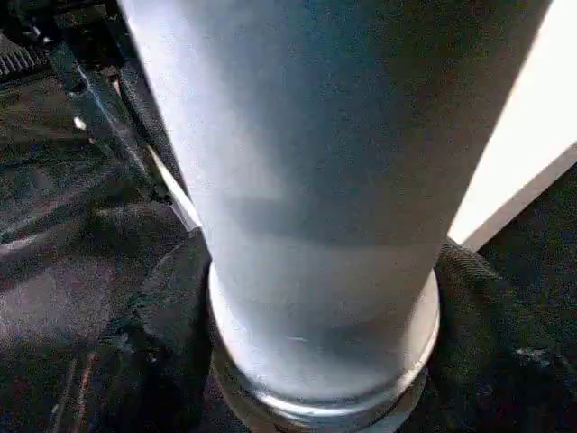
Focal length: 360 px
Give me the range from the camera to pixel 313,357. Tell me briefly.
The distance from the camera to pixel 313,357 is 7.0 centimeters.
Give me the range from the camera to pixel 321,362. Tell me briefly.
The distance from the camera to pixel 321,362 is 7.0 centimeters.
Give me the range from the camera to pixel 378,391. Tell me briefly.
The distance from the camera to pixel 378,391 is 7.1 centimeters.
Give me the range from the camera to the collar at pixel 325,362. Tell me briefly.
The distance from the camera to the collar at pixel 325,362 is 7.0 centimeters.
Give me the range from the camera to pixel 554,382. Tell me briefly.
The distance from the camera to pixel 554,382 is 5.5 centimeters.
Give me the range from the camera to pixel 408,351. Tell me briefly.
The distance from the camera to pixel 408,351 is 7.3 centimeters.
